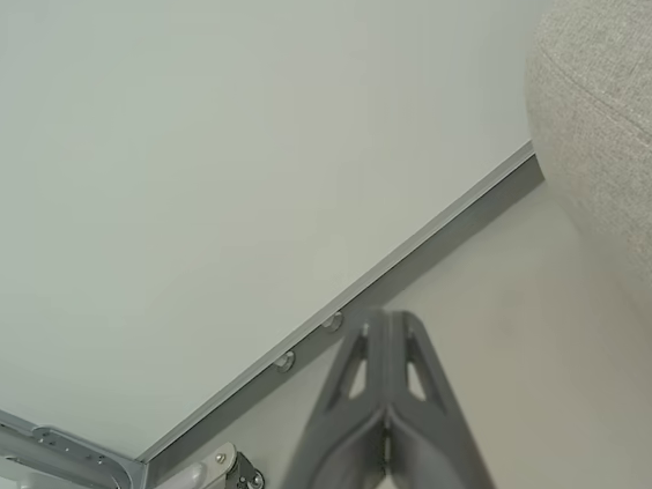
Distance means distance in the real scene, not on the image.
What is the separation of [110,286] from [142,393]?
0.201 metres

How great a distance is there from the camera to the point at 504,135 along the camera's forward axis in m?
0.680

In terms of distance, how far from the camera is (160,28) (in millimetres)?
571

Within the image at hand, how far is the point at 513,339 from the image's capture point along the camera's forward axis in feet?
2.049

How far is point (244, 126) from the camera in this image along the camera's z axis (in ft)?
2.089

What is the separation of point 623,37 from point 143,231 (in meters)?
0.561

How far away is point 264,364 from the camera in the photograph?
2.757 ft

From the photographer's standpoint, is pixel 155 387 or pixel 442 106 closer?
pixel 442 106

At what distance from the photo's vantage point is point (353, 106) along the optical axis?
63.8cm

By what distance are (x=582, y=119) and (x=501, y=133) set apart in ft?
1.311

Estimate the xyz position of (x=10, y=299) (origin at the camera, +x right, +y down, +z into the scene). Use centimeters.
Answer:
(-38.8, 7.0, 71.9)

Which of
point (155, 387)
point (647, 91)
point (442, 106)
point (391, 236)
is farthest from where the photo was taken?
point (155, 387)

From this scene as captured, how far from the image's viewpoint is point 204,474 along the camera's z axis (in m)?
0.768

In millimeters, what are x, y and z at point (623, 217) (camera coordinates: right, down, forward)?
(144, -13, 265)

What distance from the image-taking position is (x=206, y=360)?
0.819 meters

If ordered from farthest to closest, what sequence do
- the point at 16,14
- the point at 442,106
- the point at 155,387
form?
the point at 155,387 > the point at 442,106 > the point at 16,14

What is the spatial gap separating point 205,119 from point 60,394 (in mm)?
467

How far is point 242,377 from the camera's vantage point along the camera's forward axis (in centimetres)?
84.8

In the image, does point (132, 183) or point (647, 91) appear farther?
point (132, 183)

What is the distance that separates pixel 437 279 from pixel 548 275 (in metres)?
0.172

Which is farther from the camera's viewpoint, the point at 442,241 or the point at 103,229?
the point at 442,241

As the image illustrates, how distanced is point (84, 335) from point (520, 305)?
0.562 meters

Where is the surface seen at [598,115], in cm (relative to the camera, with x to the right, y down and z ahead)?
(13.7, -6.5, 27.8)
